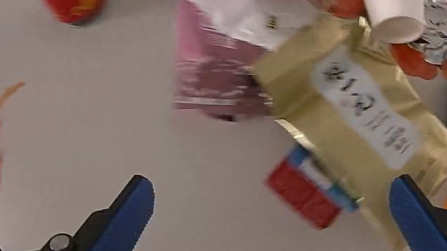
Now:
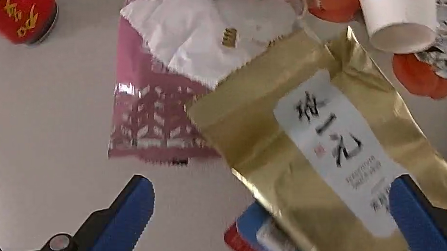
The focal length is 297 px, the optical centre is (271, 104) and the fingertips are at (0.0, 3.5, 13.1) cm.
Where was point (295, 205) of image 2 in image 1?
[329, 144]
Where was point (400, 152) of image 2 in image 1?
[403, 108]
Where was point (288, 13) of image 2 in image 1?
[311, 8]
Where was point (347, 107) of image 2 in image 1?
[362, 74]
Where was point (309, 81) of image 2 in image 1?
[333, 53]
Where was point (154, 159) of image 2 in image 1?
[211, 114]
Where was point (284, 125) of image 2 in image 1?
[316, 85]
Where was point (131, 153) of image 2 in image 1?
[194, 107]
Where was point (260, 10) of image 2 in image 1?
[290, 6]
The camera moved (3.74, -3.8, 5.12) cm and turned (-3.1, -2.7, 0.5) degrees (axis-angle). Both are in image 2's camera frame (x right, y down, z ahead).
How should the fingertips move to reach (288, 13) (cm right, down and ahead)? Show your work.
Same point in image 1: (311, 8)
Lens distortion: small
Corrected for the turn = (311, 8) rotated by (3.1, 2.7, -0.5) degrees = (325, -11)
Parallax in x = 325 − 288 = 37 px
Pixels from centre = 325 − 271 = 54 px
Depth = (focal length × move right − pixels from centre × move ahead) ÷ parallax = (297 × 3.74 − 54 × 5.12) ÷ 37 = (1110.78 − 276.48) ÷ 37 = 834.3 ÷ 37 = 22.5 cm
Right of the camera ≈ 1.4 cm
Down from the camera ≈ -7.2 cm
From the fingertips = (right, down, depth) − fingertips = (1.4, -7.2, 22.5) − (0.0, 3.5, 13.1) = (1.4, -10.7, 9.4) cm
Is that point where the fingertips would close? no
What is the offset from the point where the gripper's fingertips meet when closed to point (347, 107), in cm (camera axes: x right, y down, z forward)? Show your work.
Same point in image 1: (362, 74)
Lens distortion: small
Corrected for the turn = (362, 74) rotated by (3.1, 2.7, -0.5) degrees = (378, 56)
Parallax in y = 56 − 107 = -51 px
Pixels from centre = 56 − 104 = -48 px
Depth = (focal length × move down − pixels from centre × move ahead) ÷ parallax = (297 × (-3.8) − (-48) × 5.12) ÷ (-51) = (-1128.6 − (-245.76)) ÷ (-51) = -882.84 ÷ (-51) = 17.3 cm
Right of the camera = (x − centre x) × depth ÷ focal length = (347 − 271) × 17.3 ÷ 297 = 4.4 cm
Down from the camera = (y − centre y) × depth ÷ focal length = (107 − 104) × 17.3 ÷ 297 = 0.2 cm
From the fingertips = (right, down, depth) − fingertips = (4.4, 0.2, 17.3) − (0.0, 3.5, 13.1) = (4.4, -3.3, 4.2) cm
Is that point where the fingertips would close? no
